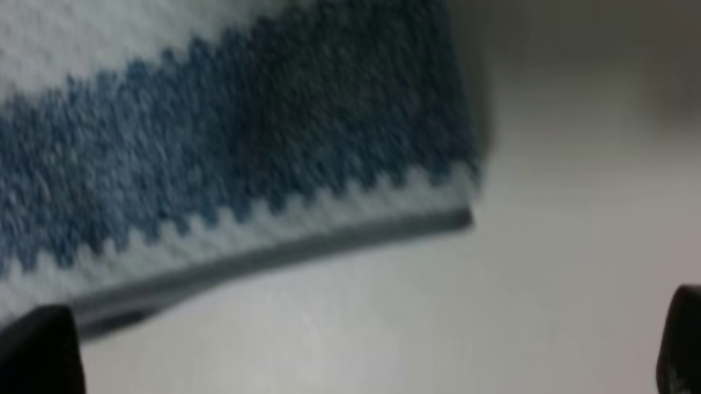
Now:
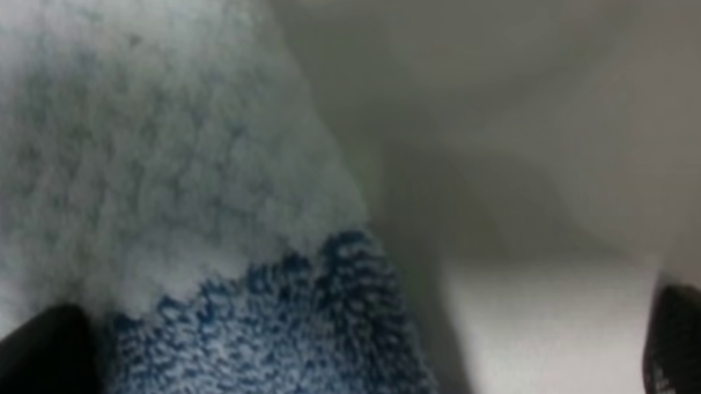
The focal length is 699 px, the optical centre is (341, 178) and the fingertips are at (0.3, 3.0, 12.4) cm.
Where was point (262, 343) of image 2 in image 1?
[354, 47]
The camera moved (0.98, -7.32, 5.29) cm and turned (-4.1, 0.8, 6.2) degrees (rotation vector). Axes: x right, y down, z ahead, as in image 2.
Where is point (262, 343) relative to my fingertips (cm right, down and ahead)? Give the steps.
Same point in image 1: (354, 47)
Lens distortion: small
With the camera's turn undone = (354, 47) rotated by (4.1, -0.8, -6.2) degrees = (327, -6)
Shift in y = -6 - 343 = -349 px
Pixels from centre = -6 - 178 = -184 px
Depth = (focal length * move down - pixels from centre * move ahead) / shift = (699 * (-7.32) - (-184) * 5.29) / (-349) = (-5116.68 - (-973.36)) / (-349) = -4143.32 / (-349) = 11.9 cm
Right of the camera = (x - centre x) * depth / focal length = (262 - 341) * 11.9 / 699 = -1.3 cm
Down from the camera = (y - centre y) * depth / focal length = (343 - 178) * 11.9 / 699 = 2.8 cm
Offset = (right, down, depth) - fingertips = (-1.3, 2.8, 11.9) - (0.3, 3.0, 12.4) = (-1.6, -0.2, -0.5) cm
Between the fingers? yes
